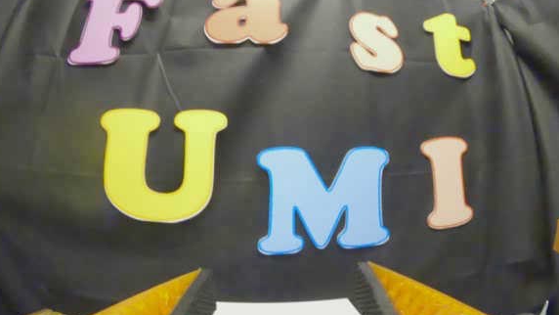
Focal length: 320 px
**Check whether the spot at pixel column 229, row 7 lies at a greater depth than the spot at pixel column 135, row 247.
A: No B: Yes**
B: Yes

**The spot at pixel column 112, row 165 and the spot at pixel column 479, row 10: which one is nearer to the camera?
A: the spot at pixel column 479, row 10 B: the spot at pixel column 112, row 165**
B: the spot at pixel column 112, row 165

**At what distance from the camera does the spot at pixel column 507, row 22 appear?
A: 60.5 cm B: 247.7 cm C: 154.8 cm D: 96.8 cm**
D: 96.8 cm

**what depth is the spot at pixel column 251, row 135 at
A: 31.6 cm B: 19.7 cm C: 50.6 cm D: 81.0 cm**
D: 81.0 cm

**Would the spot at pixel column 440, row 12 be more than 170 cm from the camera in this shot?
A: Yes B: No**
B: No

